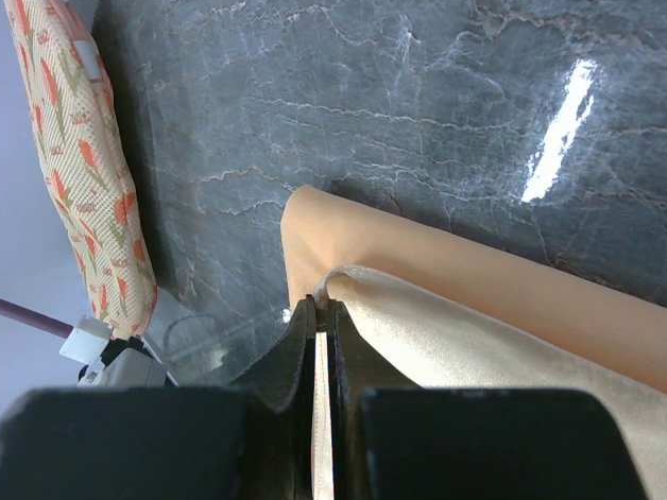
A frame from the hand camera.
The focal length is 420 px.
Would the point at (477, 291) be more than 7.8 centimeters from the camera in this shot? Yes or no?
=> Yes
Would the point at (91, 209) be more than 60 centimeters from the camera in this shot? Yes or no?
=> No
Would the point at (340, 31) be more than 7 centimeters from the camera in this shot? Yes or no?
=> Yes
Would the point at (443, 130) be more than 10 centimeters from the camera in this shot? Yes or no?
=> Yes
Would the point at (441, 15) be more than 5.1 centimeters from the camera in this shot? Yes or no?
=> Yes
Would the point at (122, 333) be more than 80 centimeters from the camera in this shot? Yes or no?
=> No
